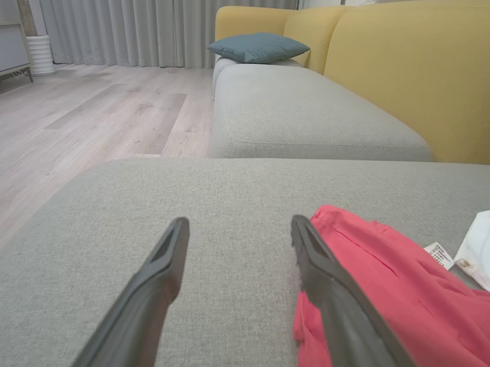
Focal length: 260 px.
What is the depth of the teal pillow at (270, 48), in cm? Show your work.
True size ≈ 64.5 cm
Opposite edges: (207, 48), (308, 48)
Size in the image = 308 − 207 = 101 px
Depth = focal length × true size / size in the image = 260 × 64.5 / 101 = 166.0 cm
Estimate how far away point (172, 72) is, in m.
3.09
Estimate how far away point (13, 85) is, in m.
2.27
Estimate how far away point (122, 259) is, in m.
0.25
